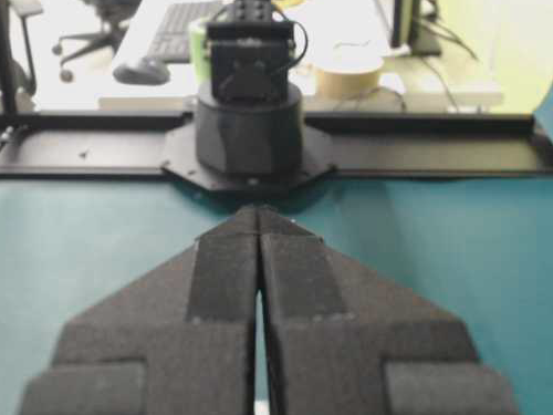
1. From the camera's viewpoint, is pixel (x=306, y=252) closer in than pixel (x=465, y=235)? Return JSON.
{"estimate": true}
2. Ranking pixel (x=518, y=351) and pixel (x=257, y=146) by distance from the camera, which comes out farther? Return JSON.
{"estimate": "pixel (x=257, y=146)"}
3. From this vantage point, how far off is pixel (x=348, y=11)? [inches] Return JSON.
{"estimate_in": 46.0}
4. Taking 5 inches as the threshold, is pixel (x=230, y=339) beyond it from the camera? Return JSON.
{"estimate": false}
